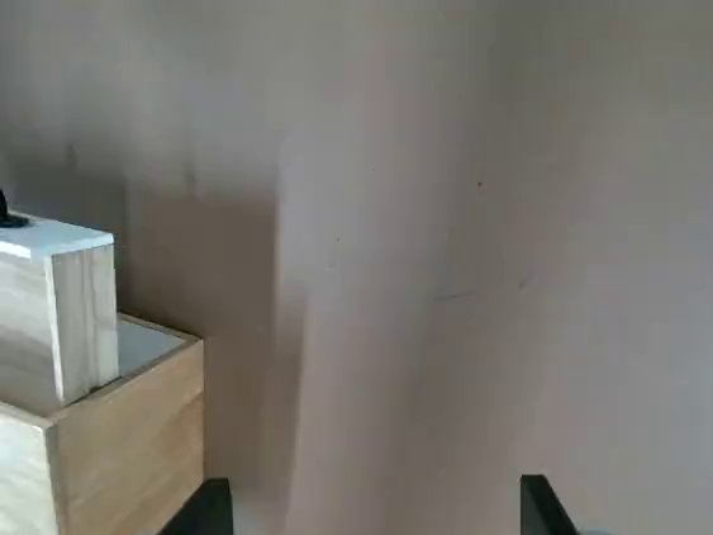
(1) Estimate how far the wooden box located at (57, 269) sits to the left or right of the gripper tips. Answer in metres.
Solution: 0.281 m to the left
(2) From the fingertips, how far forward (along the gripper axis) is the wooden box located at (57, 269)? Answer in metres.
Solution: 0.253 m
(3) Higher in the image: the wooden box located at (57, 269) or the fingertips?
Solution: the wooden box located at (57, 269)
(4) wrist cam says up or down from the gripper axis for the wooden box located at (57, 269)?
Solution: up
